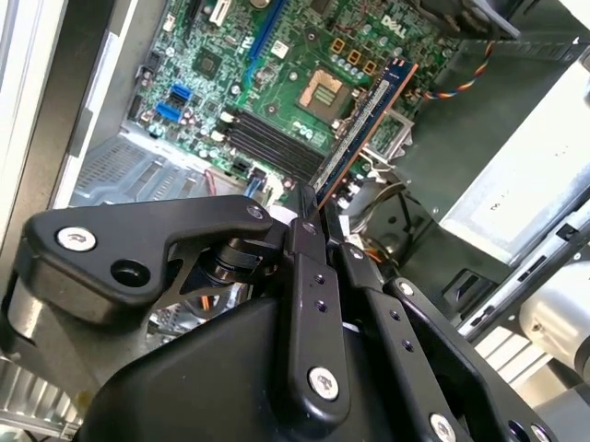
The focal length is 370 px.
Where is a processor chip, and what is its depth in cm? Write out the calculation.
Position in the image: (324, 98)
Edge pixels: (307, 86), (346, 108)
Apparent size = √((346 − 307)² + (108 − 86)²) = 45 px
True size ≈ 4.5 cm
Depth = focal length × true size / apparent size = 370 × 4.5 / 45 = 37.0 cm
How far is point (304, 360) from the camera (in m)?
0.067
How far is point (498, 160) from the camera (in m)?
0.248
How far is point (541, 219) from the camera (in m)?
0.272
